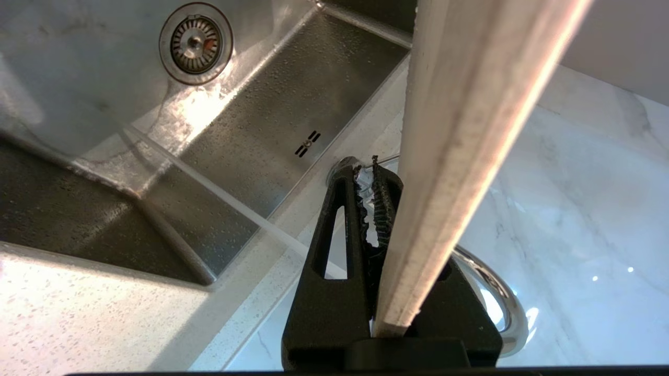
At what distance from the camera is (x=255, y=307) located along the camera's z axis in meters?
0.536

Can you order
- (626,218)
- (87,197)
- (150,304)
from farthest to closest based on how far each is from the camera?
(626,218) > (87,197) > (150,304)

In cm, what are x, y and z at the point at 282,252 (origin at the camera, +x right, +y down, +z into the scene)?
(-8.7, 10.4, 55.3)

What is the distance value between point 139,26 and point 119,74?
0.213ft

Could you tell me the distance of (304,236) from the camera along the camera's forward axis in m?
0.537

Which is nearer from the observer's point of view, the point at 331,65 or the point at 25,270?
the point at 25,270

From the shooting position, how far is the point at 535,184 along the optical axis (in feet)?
1.789

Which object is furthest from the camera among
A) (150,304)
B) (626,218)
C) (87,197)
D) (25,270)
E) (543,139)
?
(543,139)

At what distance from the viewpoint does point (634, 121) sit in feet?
1.837

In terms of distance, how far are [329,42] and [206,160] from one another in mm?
293

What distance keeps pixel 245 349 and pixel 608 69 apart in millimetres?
767

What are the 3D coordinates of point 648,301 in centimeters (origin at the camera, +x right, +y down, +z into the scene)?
(42.5, 15.4, 45.4)

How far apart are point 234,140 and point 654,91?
2.311 feet

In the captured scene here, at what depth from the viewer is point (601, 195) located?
52.1 cm

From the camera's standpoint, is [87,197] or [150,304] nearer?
[150,304]

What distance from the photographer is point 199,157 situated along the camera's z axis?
21.54 inches

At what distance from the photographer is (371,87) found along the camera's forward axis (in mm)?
550

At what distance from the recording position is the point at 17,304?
0.245 m

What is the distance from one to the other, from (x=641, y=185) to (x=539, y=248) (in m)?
0.191

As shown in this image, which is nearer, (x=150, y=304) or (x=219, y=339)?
(x=150, y=304)

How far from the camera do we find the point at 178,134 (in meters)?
0.534

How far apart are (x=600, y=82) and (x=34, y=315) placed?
0.840 meters

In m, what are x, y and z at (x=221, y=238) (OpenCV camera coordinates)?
(-0.169, 0.074, 0.498)
